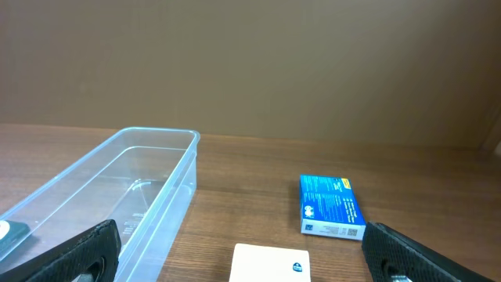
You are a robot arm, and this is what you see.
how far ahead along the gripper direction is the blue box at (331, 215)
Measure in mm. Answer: 199 millimeters
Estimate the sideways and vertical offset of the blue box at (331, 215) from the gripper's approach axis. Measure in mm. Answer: 112 millimeters to the right; 164 millimeters down
